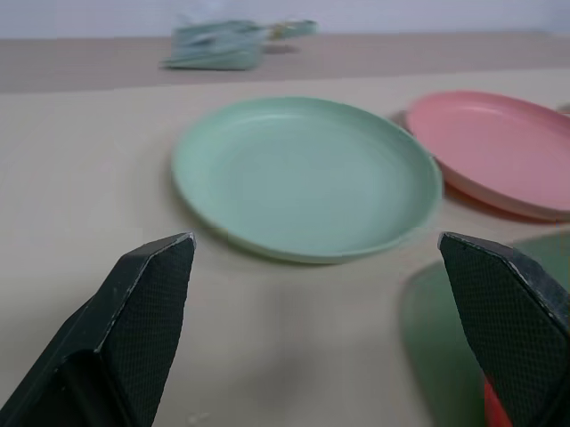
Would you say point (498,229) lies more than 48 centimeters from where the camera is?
no
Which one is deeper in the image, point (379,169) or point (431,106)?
point (431,106)
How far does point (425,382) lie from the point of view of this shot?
approximately 16.1 centimeters
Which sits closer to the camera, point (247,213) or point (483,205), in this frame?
point (247,213)
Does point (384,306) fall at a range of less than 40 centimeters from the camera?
yes
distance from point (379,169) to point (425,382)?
approximately 16.8 centimeters
